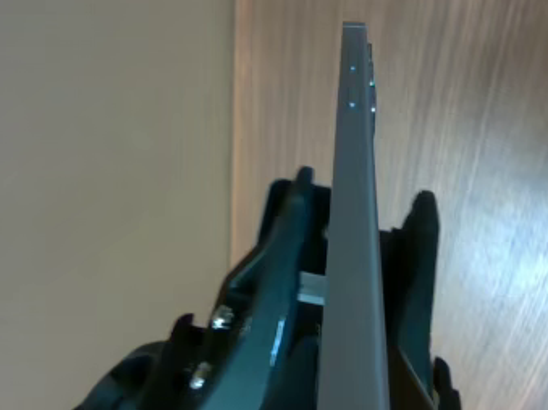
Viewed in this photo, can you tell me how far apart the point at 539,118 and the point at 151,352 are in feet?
0.87

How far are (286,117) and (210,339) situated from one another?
367 millimetres

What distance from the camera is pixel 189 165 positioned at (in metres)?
0.58

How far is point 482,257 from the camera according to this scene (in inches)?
15.37

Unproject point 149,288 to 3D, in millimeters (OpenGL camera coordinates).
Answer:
(-138, -93, -630)

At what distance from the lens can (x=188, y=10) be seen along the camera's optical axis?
0.49 meters

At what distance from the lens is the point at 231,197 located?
2.126ft

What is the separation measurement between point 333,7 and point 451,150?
0.15 metres

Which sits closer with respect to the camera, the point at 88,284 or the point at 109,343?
the point at 88,284

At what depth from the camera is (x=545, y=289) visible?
14.06 inches

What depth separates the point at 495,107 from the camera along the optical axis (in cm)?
33.8

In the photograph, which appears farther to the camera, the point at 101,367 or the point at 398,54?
the point at 101,367

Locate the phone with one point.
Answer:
(358,107)

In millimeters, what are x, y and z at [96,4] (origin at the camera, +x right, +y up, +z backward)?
(-141, 162, -435)

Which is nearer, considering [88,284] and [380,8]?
[380,8]

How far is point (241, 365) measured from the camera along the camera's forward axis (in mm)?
134

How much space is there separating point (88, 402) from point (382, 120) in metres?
0.29

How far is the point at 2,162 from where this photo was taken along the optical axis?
0.45 m
